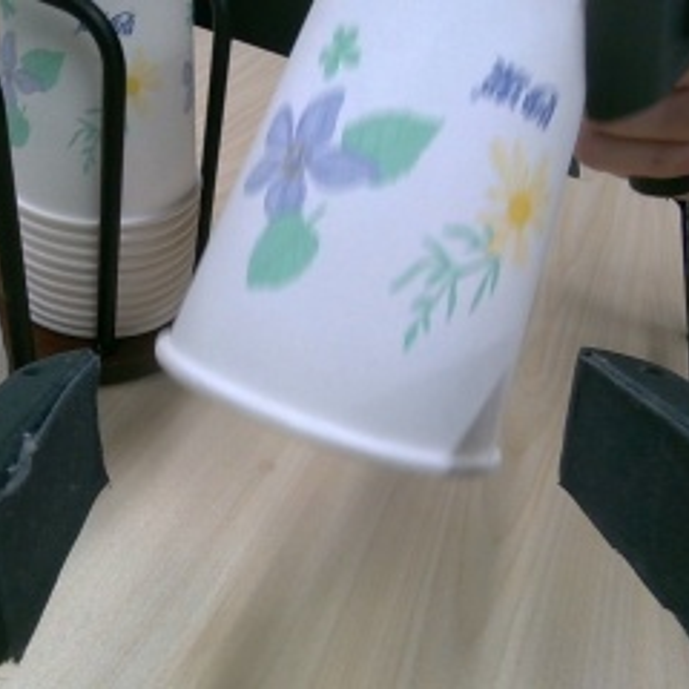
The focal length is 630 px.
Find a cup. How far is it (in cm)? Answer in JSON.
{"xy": [348, 331], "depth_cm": 9.7}
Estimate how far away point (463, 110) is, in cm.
9.5
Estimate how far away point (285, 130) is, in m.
0.102
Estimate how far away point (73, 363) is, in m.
0.088
